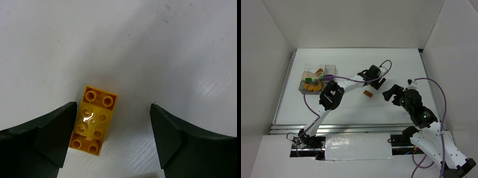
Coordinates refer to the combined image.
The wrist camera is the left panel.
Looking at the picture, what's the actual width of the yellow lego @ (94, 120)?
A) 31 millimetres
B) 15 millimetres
A) 31 millimetres
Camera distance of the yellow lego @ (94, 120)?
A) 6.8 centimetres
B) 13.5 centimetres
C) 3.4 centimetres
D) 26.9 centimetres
B) 13.5 centimetres
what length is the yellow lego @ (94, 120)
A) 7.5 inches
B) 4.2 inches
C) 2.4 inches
C) 2.4 inches
